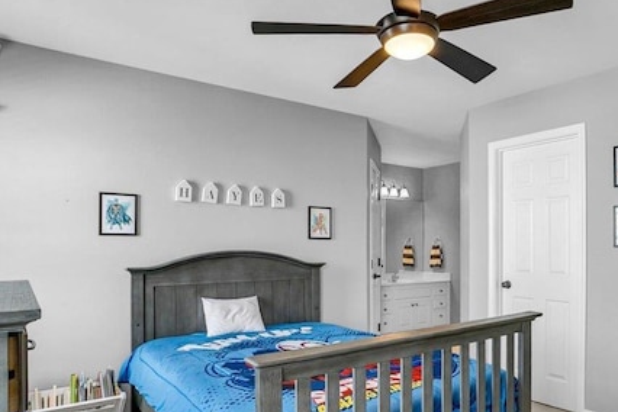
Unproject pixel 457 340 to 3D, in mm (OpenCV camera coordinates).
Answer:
(657, 593, 1962)

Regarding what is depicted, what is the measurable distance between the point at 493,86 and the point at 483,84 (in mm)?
91

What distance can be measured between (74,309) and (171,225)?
0.83 metres

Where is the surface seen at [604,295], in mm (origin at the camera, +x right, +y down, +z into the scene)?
(2092, 631, 3056)

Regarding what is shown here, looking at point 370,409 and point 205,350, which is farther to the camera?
point 205,350

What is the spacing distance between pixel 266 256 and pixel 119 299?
1113mm

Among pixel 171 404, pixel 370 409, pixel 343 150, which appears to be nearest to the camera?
pixel 370 409

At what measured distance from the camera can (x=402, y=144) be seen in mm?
5551

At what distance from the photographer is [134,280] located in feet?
11.0

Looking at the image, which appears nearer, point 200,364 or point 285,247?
point 200,364

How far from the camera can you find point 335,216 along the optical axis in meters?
4.34

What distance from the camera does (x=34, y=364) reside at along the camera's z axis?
3064 mm

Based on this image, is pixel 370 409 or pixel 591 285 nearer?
pixel 370 409

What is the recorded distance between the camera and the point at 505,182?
12.8 ft

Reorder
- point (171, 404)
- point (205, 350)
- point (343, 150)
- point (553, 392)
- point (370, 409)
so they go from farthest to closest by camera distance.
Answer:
point (343, 150), point (553, 392), point (205, 350), point (171, 404), point (370, 409)

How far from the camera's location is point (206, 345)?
9.69 feet

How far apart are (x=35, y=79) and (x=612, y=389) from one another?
436 cm

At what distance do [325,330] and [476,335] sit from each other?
1.60 metres

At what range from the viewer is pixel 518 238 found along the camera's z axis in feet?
12.3

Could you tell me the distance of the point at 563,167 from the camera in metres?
3.46

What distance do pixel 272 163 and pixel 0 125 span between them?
1829mm

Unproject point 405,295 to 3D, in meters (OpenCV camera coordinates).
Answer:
(1.14, 1.06, 5.34)

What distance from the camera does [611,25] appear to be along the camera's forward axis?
99.3 inches
